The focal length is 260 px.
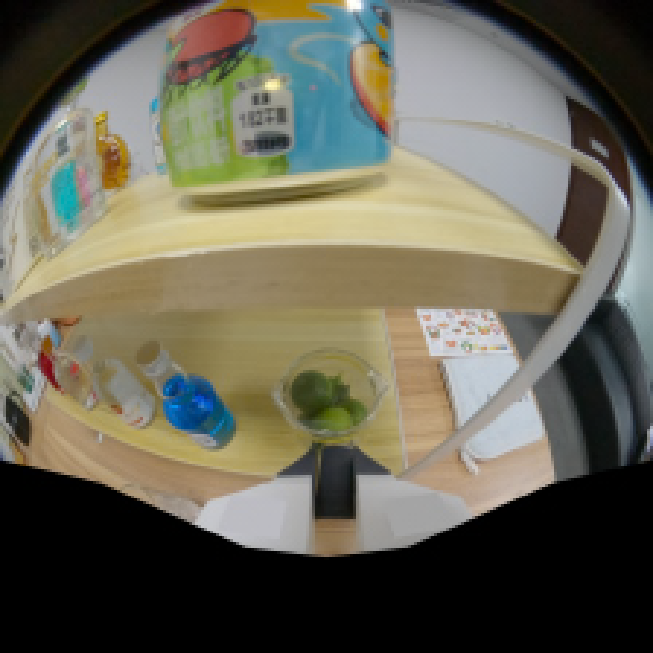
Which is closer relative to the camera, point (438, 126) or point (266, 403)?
point (266, 403)

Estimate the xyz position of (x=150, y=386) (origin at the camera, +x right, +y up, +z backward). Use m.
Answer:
(-0.174, -0.057, -0.202)

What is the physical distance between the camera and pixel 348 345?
23.9 centimetres

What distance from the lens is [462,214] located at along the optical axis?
3.9cm

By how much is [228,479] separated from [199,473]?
46mm

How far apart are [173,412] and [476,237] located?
0.534 feet

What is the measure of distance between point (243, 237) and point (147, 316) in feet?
1.075

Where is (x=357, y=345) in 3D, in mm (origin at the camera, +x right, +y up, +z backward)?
(29, -16, -239)

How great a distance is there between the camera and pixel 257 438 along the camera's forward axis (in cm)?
17.5

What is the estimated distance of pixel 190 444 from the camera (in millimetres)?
167

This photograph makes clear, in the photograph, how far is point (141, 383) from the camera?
203 millimetres

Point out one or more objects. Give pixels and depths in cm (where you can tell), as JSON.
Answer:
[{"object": "large colourful can", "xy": [278, 88]}, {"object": "blue bottle", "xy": [193, 406], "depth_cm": 13.3}]

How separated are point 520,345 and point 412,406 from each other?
152.2 cm

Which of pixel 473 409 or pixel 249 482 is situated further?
pixel 473 409

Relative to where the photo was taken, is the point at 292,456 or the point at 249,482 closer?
the point at 292,456

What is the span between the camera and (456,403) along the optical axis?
0.336 meters

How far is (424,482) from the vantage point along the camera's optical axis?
277mm

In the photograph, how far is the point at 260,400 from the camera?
0.198 m
